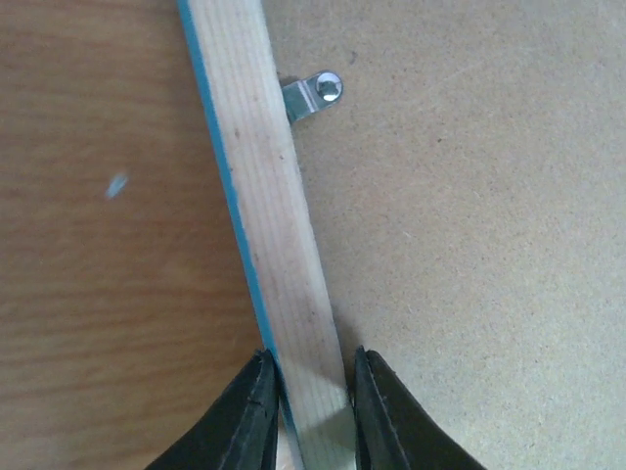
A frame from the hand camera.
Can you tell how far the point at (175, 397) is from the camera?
Looks like 9.5 cm.
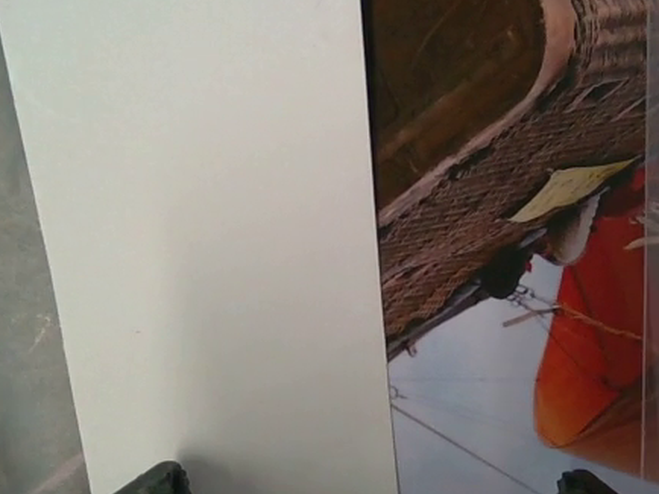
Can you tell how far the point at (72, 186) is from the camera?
Looks like 9.4 cm.
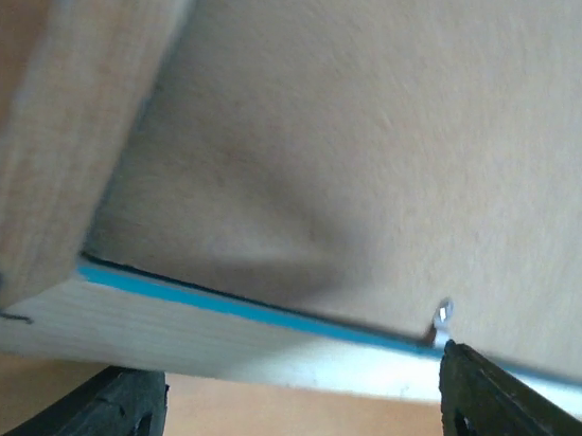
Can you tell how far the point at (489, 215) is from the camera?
Looks like 13.9 cm.
